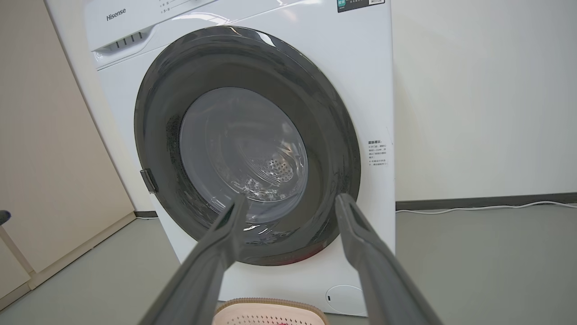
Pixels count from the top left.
Seen from the camera, the spot at pixel x=203, y=190 lies at a depth of 53.4 cm.
Between the spot at pixel x=98, y=143 and the spot at pixel x=474, y=267, the object deeper in the scene is the spot at pixel x=98, y=143.
Out of the spot at pixel x=377, y=69 and the spot at pixel x=405, y=51, the one further from the camera is the spot at pixel x=405, y=51.
In this image, the depth of the spot at pixel x=487, y=143 is roughly 69.4 cm.
Measured from the camera, the spot at pixel x=335, y=60 is 34.8 cm away.
